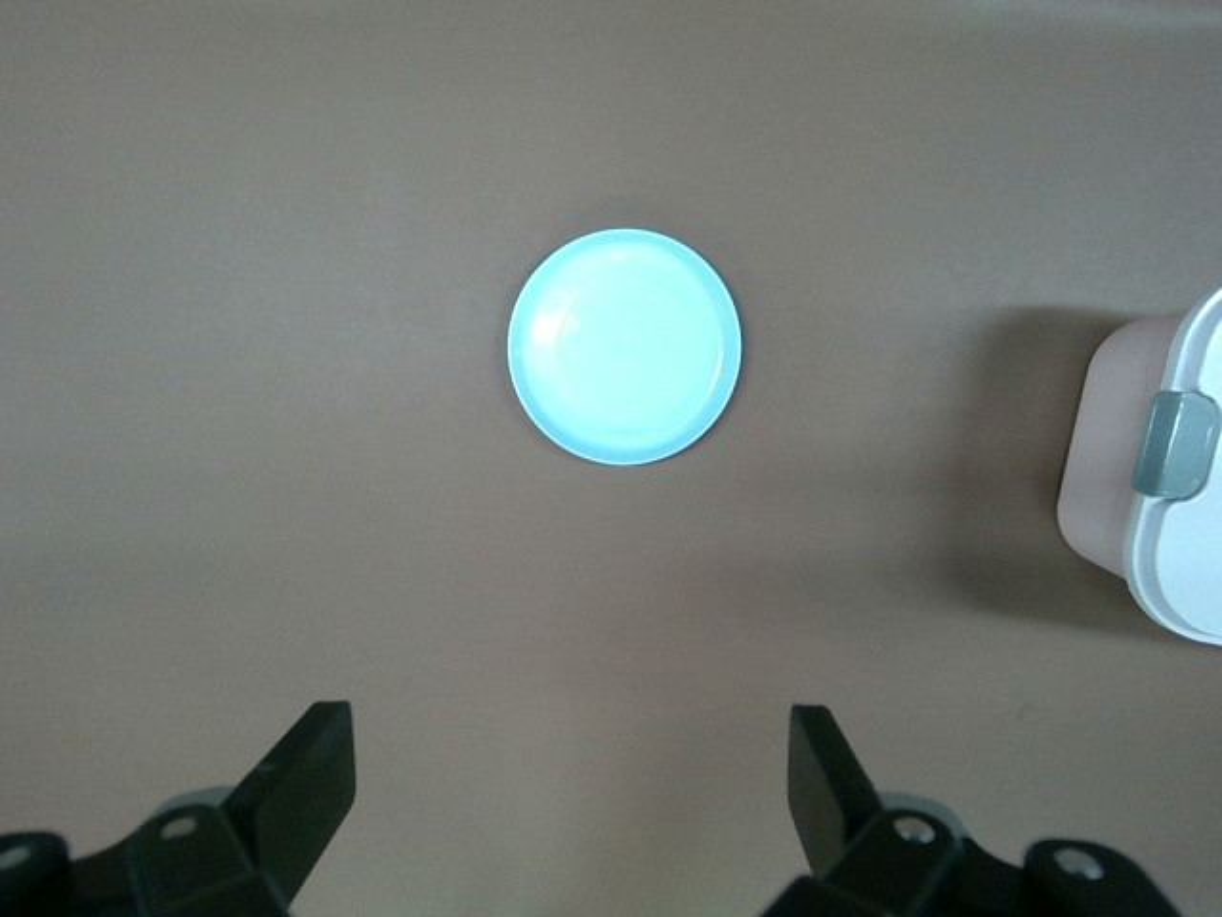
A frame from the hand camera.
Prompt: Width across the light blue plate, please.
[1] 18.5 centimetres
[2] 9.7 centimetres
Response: [1] 18.5 centimetres

